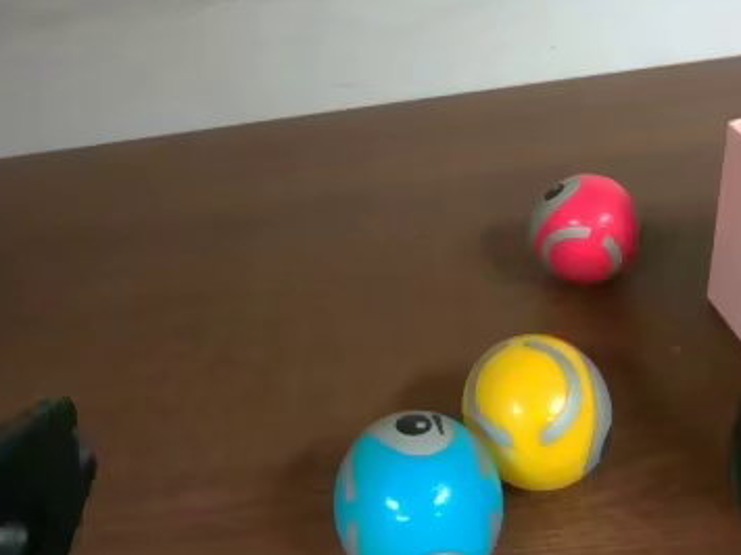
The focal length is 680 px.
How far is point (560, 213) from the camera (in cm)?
35.4
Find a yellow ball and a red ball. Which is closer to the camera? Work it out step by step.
Yellow ball: pixel (535, 389), depth ~ 25.0 cm
Red ball: pixel (583, 222), depth ~ 34.9 cm
Comparison: 25.0 < 34.9
Answer: yellow ball
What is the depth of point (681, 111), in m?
0.540
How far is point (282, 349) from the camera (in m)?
0.364
